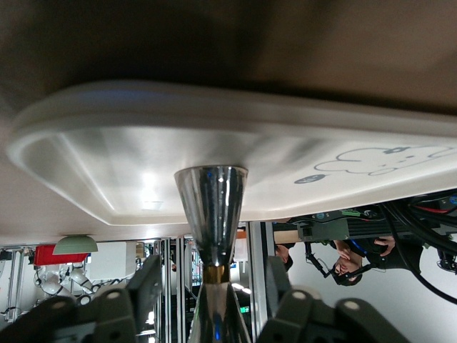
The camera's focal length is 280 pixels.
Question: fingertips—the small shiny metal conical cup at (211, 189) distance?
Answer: 61 mm

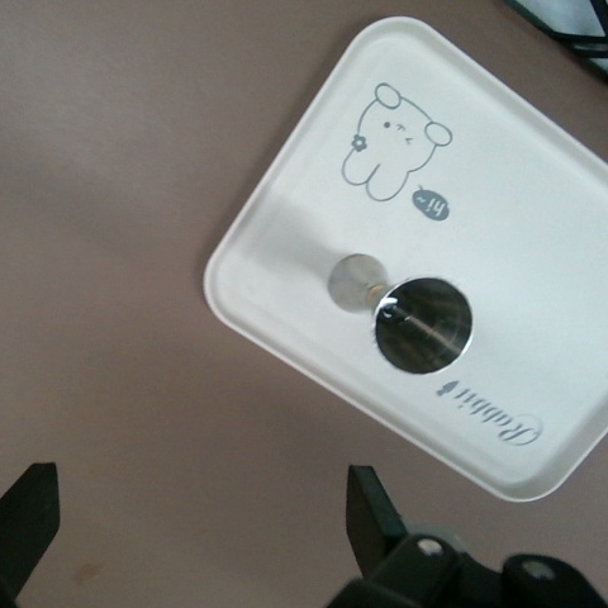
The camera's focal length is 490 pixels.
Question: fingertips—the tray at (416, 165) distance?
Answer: 257 mm

